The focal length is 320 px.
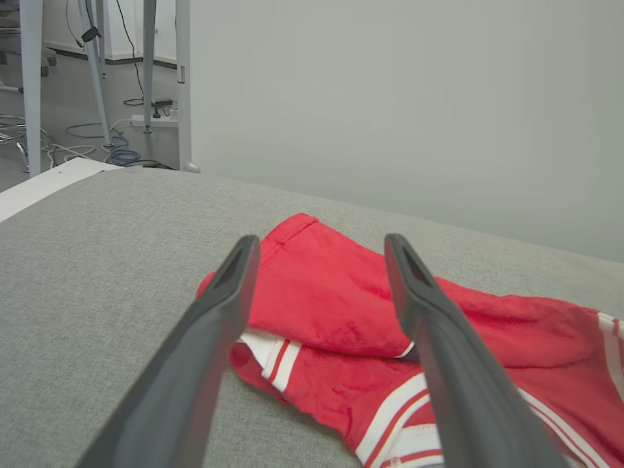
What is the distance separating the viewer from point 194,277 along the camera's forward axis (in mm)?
281

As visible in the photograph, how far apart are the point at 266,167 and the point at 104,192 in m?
0.378

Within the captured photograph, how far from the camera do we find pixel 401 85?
57.7 centimetres

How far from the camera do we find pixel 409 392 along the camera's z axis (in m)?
0.225

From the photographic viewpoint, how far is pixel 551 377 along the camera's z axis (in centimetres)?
24.2

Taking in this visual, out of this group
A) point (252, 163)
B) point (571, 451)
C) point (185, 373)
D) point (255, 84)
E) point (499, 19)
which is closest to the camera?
point (185, 373)

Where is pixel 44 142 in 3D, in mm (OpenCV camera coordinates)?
(-1062, -362, 1203)

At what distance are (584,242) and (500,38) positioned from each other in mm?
472

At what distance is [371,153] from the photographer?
65.7cm

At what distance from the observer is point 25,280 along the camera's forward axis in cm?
25.1

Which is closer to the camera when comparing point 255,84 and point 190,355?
point 190,355

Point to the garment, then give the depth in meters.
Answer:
[337,293], 0.248 meters

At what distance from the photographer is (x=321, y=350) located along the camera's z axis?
22.0cm

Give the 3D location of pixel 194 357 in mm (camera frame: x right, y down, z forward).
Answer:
(-24, 25, 64)

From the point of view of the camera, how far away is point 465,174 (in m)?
0.645

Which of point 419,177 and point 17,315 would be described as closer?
point 17,315

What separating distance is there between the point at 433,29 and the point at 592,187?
44.3 cm

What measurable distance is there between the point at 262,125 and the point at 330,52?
0.198 metres
